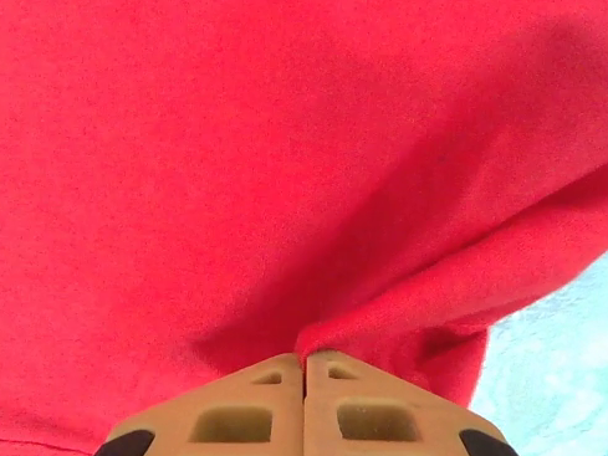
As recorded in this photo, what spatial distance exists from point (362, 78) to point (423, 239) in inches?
1.63

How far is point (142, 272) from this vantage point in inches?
4.90

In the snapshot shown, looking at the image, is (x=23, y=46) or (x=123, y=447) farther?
(x=23, y=46)

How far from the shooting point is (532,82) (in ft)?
0.365

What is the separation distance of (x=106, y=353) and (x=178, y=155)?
0.184 feet

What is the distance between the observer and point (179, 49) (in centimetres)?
11.0

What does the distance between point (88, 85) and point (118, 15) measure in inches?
0.68

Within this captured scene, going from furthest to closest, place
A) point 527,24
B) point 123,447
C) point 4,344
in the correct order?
point 4,344 > point 527,24 > point 123,447

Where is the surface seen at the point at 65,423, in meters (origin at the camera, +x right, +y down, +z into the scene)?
(-0.065, 0.053, 0.136)

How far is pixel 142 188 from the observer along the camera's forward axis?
0.119 metres

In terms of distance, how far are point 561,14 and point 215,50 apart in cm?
7.8

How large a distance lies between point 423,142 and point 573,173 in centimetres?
3.7

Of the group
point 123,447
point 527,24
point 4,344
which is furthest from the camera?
point 4,344

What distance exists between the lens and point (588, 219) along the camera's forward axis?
11.7 cm

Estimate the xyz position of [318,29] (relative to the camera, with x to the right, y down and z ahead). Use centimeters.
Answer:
(0.3, -4.5, 10.8)

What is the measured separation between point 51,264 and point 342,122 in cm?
8.1

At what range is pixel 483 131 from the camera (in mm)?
115

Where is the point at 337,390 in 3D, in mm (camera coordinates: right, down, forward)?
(5, 25, 77)

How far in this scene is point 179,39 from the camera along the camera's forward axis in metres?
0.109

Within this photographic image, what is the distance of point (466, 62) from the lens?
0.109 meters

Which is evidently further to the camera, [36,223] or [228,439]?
[36,223]

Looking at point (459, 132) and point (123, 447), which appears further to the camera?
point (459, 132)

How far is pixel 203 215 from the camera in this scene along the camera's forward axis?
0.396 ft
